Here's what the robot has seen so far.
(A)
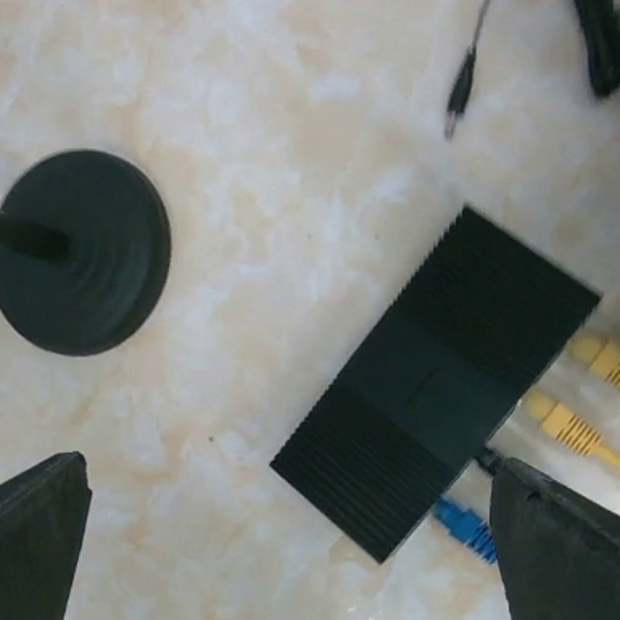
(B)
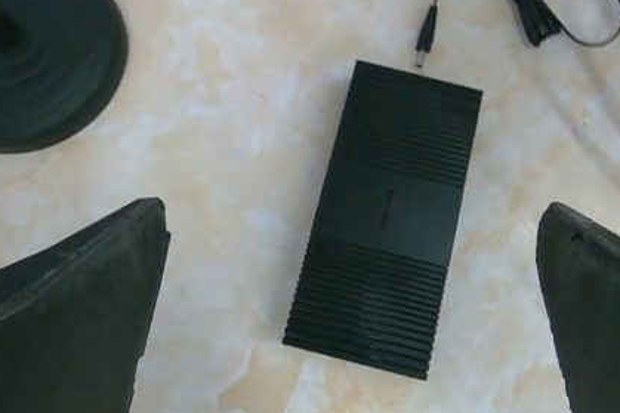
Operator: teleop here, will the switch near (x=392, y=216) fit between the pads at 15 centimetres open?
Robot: Yes.
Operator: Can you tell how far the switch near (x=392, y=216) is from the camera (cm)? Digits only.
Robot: 29.5
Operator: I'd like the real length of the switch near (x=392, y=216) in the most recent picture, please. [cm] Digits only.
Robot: 13.7
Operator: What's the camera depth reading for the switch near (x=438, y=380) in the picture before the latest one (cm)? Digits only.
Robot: 28.2
